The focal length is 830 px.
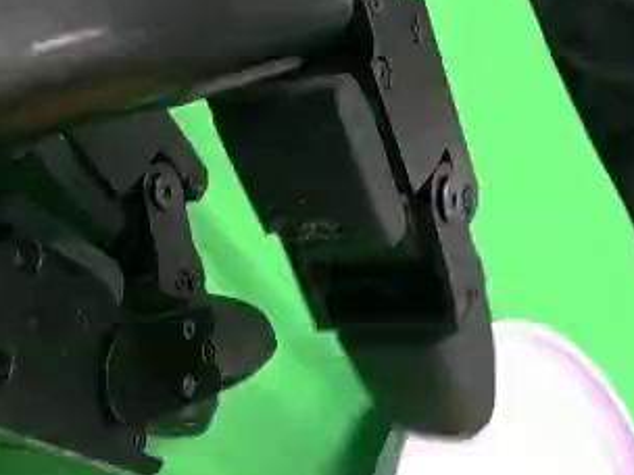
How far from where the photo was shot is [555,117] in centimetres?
45.4

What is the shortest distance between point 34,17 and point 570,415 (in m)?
0.279

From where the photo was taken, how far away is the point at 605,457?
12.27 inches

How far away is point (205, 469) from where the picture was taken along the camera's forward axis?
18.4 centimetres

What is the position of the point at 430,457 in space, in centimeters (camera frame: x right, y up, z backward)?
(3.2, -6.2, -22.9)

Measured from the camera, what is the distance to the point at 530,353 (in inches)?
10.93

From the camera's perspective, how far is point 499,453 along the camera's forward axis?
262 millimetres

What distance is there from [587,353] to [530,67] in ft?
0.554

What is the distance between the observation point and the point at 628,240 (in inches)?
18.72

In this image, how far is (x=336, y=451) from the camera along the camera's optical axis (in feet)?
0.716

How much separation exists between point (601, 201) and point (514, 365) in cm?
22.3

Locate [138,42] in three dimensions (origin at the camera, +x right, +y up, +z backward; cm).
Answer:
(-1.4, 1.6, -6.7)

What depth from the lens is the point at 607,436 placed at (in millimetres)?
310

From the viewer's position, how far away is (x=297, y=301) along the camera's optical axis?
0.228 m

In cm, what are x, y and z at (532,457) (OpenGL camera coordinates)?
(7.5, -7.7, -27.9)
